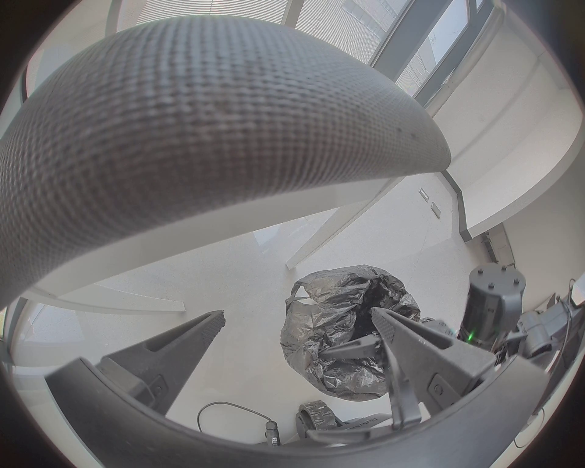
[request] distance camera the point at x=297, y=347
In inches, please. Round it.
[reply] Approximately 7 inches.
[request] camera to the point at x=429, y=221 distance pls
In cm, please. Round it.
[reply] Looks like 90 centimeters.
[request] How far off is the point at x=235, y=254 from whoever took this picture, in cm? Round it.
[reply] Close to 44 centimeters.
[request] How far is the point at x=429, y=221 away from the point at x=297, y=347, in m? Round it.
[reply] Best guess: 1.23 meters.
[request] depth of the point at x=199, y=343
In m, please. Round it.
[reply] The depth is 0.06 meters.
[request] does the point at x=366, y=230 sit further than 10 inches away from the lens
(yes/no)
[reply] yes
